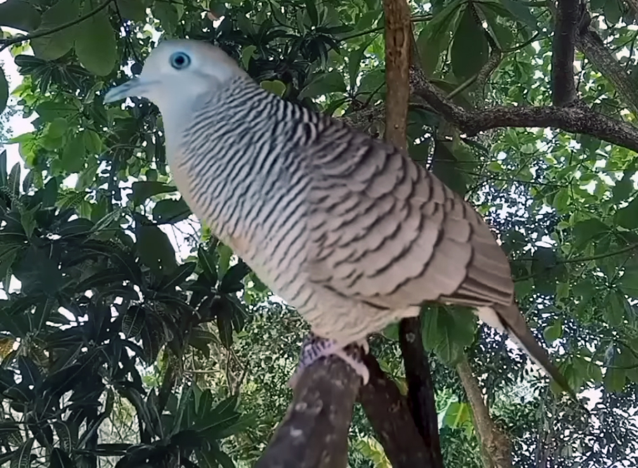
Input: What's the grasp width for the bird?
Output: 5.5 cm.
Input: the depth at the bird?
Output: 35.6 cm.
